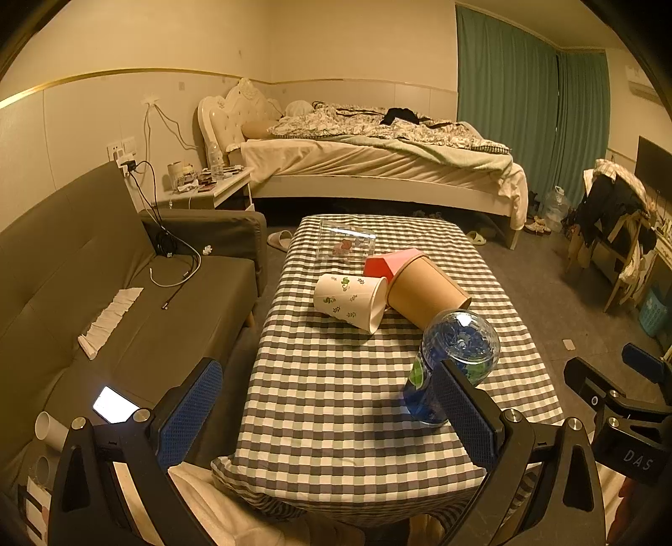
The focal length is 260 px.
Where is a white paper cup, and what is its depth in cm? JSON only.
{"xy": [351, 298], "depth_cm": 30.6}
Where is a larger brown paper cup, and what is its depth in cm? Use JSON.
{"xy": [421, 290], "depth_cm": 29.8}
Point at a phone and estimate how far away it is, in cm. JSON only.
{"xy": [124, 410], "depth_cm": 39.3}
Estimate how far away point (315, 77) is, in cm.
215.5
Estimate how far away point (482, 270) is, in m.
0.438
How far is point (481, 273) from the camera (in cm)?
43.1
